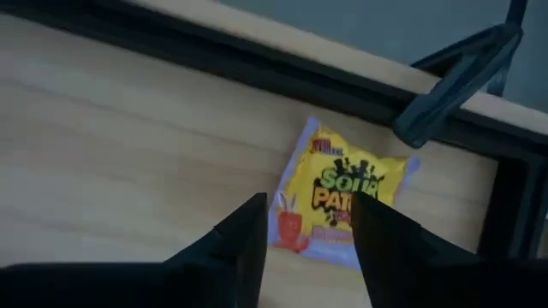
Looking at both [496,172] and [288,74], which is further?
[496,172]

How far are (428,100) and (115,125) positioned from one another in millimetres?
172

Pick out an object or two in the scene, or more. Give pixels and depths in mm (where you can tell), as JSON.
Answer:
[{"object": "yellow packet", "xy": [347, 197]}, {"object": "black frame rail", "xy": [282, 68], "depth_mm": 153}]

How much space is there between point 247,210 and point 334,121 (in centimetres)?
10.2

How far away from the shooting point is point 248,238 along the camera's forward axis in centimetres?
7.1

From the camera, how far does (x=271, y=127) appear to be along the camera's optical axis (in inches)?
6.53

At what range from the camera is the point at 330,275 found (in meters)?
0.172

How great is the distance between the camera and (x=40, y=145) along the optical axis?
0.151 m

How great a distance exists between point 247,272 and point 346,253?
104mm

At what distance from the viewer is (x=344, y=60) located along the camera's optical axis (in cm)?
16.6

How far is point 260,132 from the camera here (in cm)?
16.5

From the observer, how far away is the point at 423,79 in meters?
0.170

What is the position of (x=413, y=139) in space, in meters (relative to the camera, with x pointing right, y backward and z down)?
(0.074, -0.149, -0.008)

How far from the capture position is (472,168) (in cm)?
18.0

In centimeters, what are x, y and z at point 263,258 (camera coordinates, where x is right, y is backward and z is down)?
(-0.4, -9.3, 3.5)

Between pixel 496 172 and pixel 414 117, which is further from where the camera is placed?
pixel 496 172

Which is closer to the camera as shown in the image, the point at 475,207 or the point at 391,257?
the point at 391,257

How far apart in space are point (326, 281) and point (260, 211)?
0.364ft
